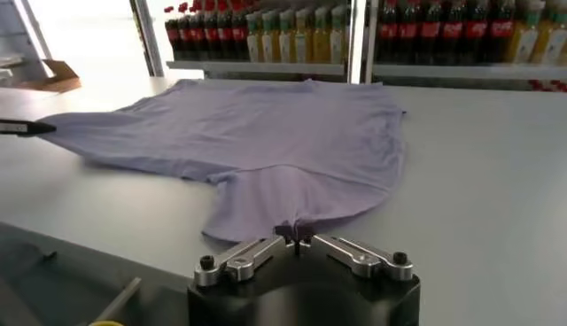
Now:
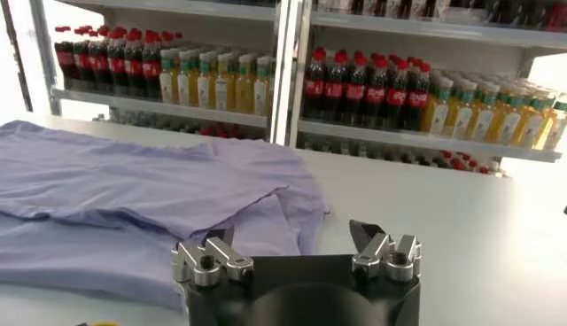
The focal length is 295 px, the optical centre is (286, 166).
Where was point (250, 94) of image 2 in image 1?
[326, 45]
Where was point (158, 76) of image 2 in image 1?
[245, 39]
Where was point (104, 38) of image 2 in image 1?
[199, 12]
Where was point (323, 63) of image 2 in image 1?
[397, 4]
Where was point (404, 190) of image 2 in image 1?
[468, 109]
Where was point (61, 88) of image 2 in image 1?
[171, 59]
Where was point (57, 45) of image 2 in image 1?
[166, 24]
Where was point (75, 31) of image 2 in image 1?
[178, 9]
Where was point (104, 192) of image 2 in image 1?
[243, 121]
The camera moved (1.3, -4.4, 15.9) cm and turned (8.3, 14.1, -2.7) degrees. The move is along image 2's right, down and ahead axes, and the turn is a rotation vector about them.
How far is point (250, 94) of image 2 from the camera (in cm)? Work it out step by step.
Match in image 1: (326, 45)
Lens distortion: small
Corrected for the turn = (326, 45) rotated by (-8.3, -14.1, 2.7) degrees = (257, 93)
Disparity in x = 257 - 250 = 7 px, too small to triangulate
Depth by eye ≈ 105.5 cm
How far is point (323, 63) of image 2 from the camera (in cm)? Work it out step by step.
Match in image 1: (397, 4)
Lens distortion: small
Corrected for the turn = (397, 4) rotated by (-8.3, -14.1, 2.7) degrees = (321, 66)
Disparity in y = 66 - 63 = 3 px, too small to triangulate
Depth by eye ≈ 99.4 cm
